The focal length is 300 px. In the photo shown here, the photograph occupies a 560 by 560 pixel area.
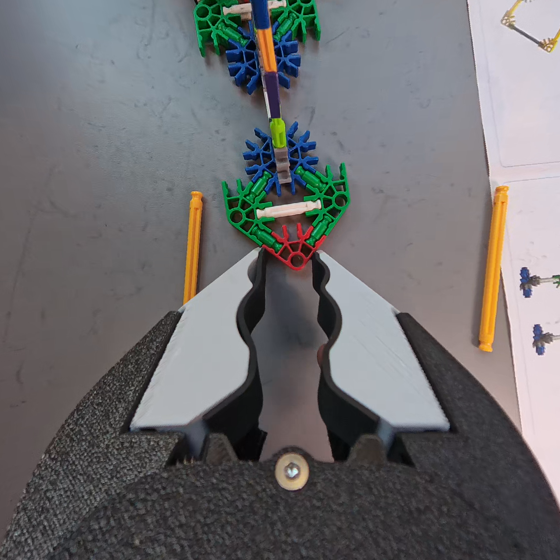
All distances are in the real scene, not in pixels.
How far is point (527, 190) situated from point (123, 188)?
216 mm

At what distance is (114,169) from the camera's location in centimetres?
15.9

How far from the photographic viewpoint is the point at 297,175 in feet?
0.487

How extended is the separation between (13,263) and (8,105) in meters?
0.083

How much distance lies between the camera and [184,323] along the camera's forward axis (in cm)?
9.1

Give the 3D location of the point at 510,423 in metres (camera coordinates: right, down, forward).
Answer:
(0.050, 0.031, 0.061)

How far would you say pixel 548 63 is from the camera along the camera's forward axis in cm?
15.6

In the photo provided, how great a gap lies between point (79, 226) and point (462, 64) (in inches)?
8.73

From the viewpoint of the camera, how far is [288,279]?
0.511 feet

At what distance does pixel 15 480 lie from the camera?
0.154 meters

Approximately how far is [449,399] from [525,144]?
164 millimetres

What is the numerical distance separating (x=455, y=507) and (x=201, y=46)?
7.97 inches

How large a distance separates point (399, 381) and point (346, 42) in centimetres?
17.8

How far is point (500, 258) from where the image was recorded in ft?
0.491

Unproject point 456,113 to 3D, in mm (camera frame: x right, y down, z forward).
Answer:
(96, -90, 157)

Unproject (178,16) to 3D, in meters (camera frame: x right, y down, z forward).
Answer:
(-0.054, -0.141, 0.162)

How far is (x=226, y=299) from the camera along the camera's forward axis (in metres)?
0.100

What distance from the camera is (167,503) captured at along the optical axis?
0.159ft
